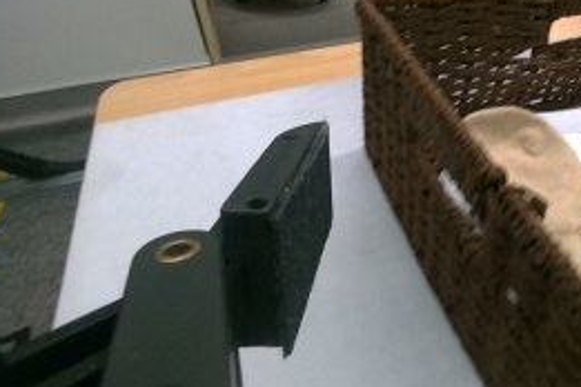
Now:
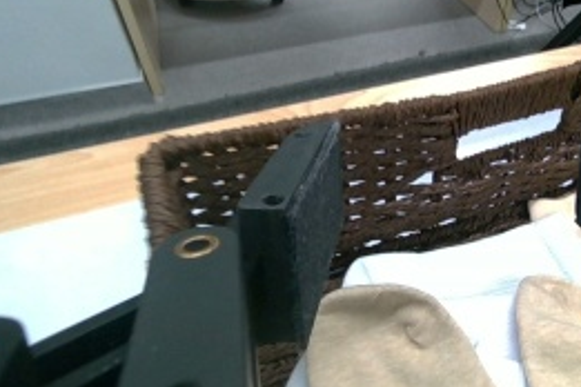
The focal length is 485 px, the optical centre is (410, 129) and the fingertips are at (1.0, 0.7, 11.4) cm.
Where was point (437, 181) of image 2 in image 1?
[534, 56]
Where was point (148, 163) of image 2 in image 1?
[366, 6]
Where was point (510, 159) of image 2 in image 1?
out of view
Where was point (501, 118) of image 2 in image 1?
out of view
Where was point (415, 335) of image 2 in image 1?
[530, 146]
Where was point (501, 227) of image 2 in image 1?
[578, 105]
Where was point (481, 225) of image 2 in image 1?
[561, 106]
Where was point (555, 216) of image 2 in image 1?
out of view
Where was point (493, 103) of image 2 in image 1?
out of view
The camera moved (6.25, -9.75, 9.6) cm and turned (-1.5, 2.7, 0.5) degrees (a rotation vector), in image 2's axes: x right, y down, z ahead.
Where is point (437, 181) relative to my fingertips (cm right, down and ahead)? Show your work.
In image 1: (534, 56)
Lens distortion: small
Without the rotation = (534, 56) rotated by (1.5, -2.7, -0.5) degrees = (510, 43)
Shift in y = 43 − 181 = -138 px
Pixels from centre = 43 − 129 = -86 px
Depth = (focal length × move down − pixels from centre × move ahead) / shift = (485 × (-9.75) − (-86) × 9.6) / (-138) = (-4728.75 − (-825.6)) / (-138) = -3903.15 / (-138) = 28.3 cm
Right of the camera = (x − centre x) × depth / focal length = (437 − 410) × 28.3 / 485 = 1.6 cm
Down from the camera = (y − centre y) × depth / focal length = (181 − 129) × 28.3 / 485 = 3.0 cm
Offset = (right, down, depth) − fingertips = (1.6, 3.0, 28.3) − (1.0, 0.7, 11.4) = (0.6, 2.3, 16.9) cm
Would closing now pinch that exact spot? no
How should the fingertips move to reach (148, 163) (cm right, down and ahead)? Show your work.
In image 1: (366, 6)
Lens distortion: small
Without the rotation = (366, 6) rotated by (1.5, -2.7, -0.5) degrees = (341, -8)
Shift in x = 341 − 148 = 193 px
Pixels from centre = 341 − 410 = -69 px
Depth = (focal length × move right − pixels from centre × move ahead) / shift = (485 × 6.25 − (-69) × 9.6) / 193 = (3031.25 − (-662.4)) / 193 = 3693.65 / 193 = 19.1 cm
Right of the camera = (x − centre x) × depth / focal length = (148 − 410) × 19.1 / 485 = -10.3 cm
Down from the camera = (y − centre y) × depth / focal length = (163 − 129) × 19.1 / 485 = 1.3 cm
Offset = (right, down, depth) − fingertips = (-10.3, 1.3, 19.1) − (1.0, 0.7, 11.4) = (-11.3, 0.6, 7.7) cm
Would closing now pinch that exact spot? no
